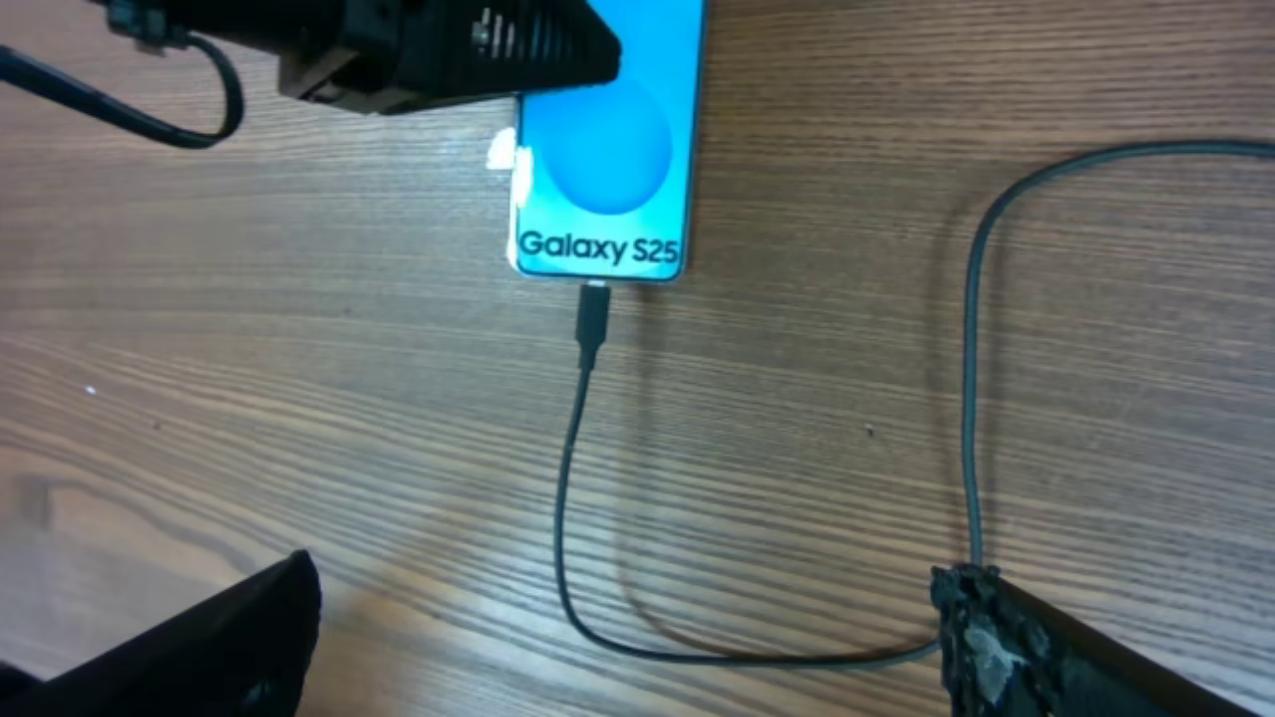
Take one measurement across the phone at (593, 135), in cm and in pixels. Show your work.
Physical size ≈ 6.4 cm
Opposite edges: (519, 130), (693, 144)
Size in the image = √((693 − 519)² + (144 − 130)²) = 175 px
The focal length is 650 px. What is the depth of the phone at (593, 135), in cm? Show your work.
Distance = focal length × physical size / size in the image = 650 × 6.4 / 175 = 23.8 cm
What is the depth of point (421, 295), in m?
0.32
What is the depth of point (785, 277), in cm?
25.4
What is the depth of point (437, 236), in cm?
31.2
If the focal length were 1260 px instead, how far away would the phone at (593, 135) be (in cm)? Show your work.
Distance = focal length × physical size / size in the image = 1260 × 6.4 / 175 = 46.1 cm
